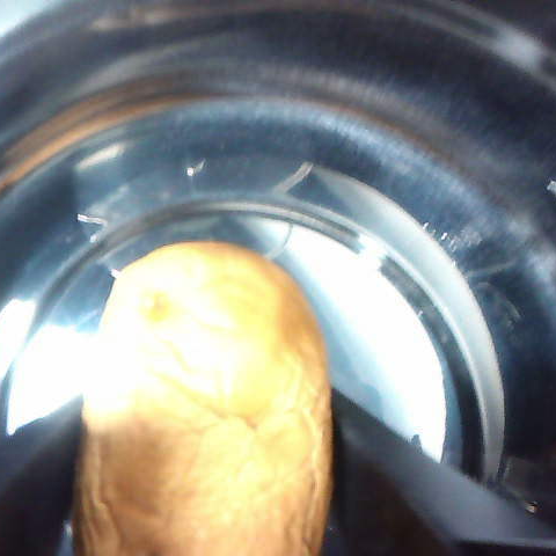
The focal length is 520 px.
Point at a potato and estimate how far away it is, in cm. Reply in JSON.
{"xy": [207, 446], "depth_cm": 8.5}
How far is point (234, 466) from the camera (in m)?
0.085
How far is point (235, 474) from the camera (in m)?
0.085
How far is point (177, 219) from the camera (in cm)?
16.7
